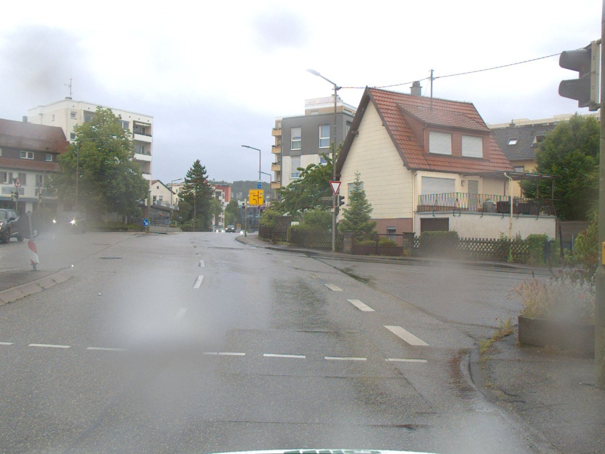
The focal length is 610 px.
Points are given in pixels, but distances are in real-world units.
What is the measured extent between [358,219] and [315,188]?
10.00m

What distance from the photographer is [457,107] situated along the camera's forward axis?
3870 centimetres

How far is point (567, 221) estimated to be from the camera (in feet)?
135

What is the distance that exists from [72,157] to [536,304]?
235ft

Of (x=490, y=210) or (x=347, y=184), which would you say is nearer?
(x=490, y=210)

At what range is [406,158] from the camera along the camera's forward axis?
3268cm

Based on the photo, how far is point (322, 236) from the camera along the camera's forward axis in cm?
3285

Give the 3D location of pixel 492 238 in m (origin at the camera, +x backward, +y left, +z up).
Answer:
(-26.36, -8.19, -0.49)

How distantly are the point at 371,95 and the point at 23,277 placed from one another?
25311mm

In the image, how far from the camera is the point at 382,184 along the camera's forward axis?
35.2 metres

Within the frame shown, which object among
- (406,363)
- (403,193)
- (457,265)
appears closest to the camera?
(406,363)

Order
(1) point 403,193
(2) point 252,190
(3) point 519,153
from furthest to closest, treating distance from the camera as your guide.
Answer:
(2) point 252,190, (3) point 519,153, (1) point 403,193

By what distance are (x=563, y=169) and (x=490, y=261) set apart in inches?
717

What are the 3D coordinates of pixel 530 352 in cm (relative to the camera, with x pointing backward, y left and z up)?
(-697, -259, -136)

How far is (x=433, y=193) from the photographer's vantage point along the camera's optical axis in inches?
1312

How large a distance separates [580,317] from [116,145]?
70015mm

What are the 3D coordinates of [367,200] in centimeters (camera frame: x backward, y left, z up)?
(-3639, -387, 152)

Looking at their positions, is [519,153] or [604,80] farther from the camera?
[519,153]

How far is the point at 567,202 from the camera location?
4004cm

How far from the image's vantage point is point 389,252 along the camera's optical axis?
29720mm

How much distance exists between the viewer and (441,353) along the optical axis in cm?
733

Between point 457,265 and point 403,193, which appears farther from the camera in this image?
point 403,193

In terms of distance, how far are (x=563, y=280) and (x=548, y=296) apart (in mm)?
266
